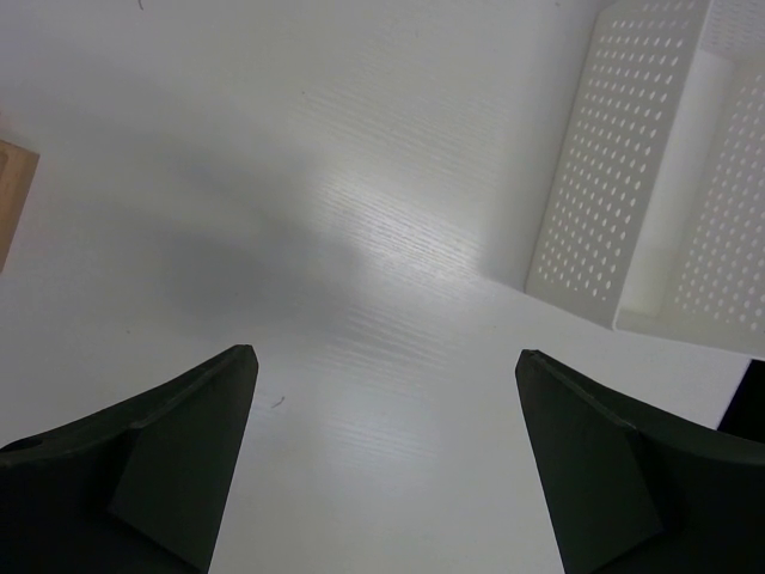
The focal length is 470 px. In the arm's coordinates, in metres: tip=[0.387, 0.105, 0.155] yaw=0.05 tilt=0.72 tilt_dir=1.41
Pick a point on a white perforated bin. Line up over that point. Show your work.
White perforated bin: pixel (636, 150)
Spot straight below the gripper: (337, 287)
Error right in the image ≈ 0.156 m
Error up in the image ≈ 0.081 m
Image right, in the arm's axes = (cos(yaw), sin(yaw)) = (cos(0.05), sin(0.05)) = (0.999, 0.050)
Image up, in the arm's axes = (-sin(yaw), cos(yaw)) = (-0.050, 0.999)
Move = error right × image right + error up × image up = 0.156 × (0.999, 0.050) + 0.081 × (-0.050, 0.999) = (0.152, 0.089) m
Goal = tip + move = (0.387, 0.105) + (0.152, 0.089) = (0.539, 0.194) m
Distance to move = √(0.152² + 0.089²) = 0.176 m
Already lined up (within 0.02 m)? 0.176 ≥ 0.02, so no
